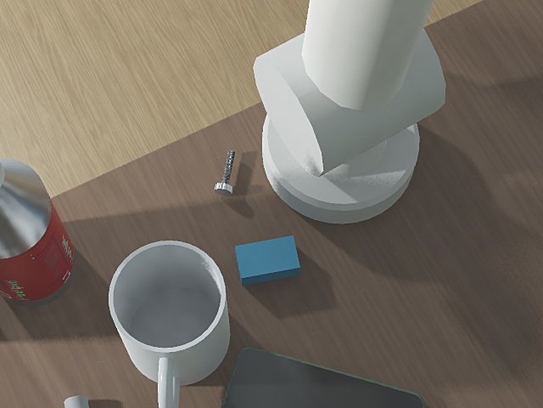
How far does the block at (267, 260) lie from the point of view of this shot? roughly 81.8 centimeters
how far away is the mug at (170, 314) from the camera in this shot roughly 81.5 centimeters
how far away is the bolt at (224, 184) from the camera in this shot roughly 84.6 centimeters
